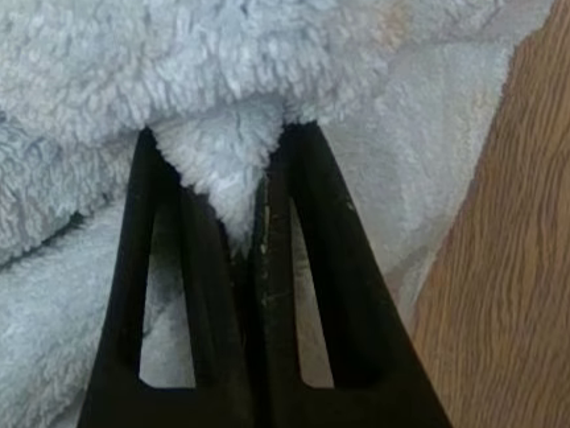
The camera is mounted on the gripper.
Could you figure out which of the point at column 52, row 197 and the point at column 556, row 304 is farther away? the point at column 556, row 304
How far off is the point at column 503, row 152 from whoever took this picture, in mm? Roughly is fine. 474 millimeters
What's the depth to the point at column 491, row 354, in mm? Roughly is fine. 539 millimeters
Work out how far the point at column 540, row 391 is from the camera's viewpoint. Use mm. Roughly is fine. 557 millimeters
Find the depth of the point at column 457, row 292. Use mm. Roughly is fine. 515 millimeters
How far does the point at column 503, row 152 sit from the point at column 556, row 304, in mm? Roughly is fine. 108 millimeters
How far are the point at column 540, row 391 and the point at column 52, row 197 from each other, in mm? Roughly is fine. 493 millimeters
